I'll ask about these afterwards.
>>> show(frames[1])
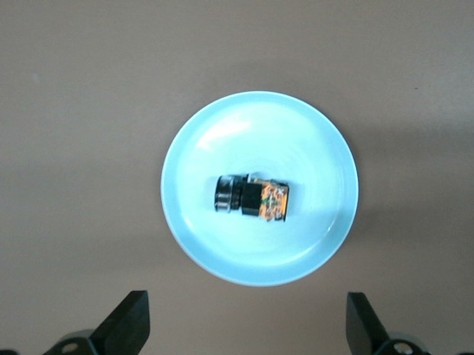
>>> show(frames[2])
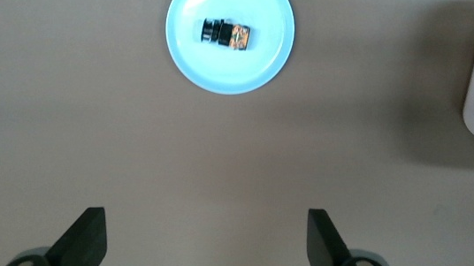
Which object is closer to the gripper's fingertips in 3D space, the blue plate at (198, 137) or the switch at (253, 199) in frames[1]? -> the switch
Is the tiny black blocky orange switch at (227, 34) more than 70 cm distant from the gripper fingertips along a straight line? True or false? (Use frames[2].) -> false
